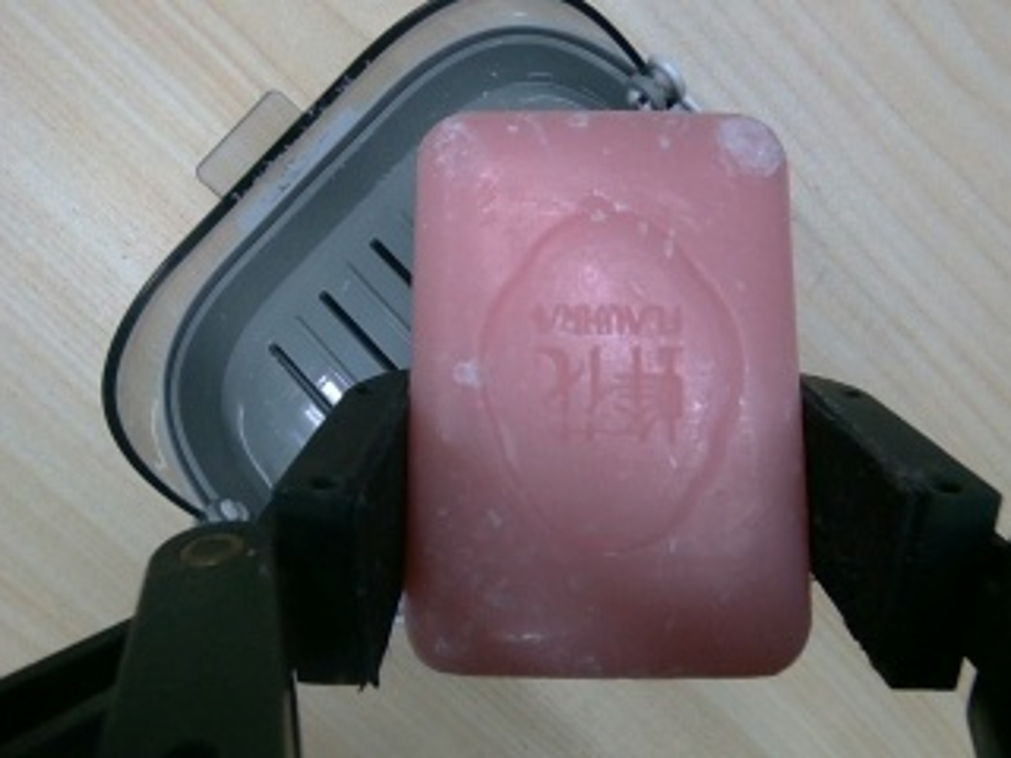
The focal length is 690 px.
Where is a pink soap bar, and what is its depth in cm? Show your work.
Pixel: (608, 560)
Edges: (608, 115), (608, 674)
Size in the image = 674 - 115 = 559 px
Actual size ≈ 7.0 cm
Depth = focal length * actual size / size in the image = 690 * 7.0 / 559 = 8.6 cm
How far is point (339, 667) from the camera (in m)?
0.074
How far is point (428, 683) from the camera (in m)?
0.194
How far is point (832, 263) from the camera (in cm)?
18.5
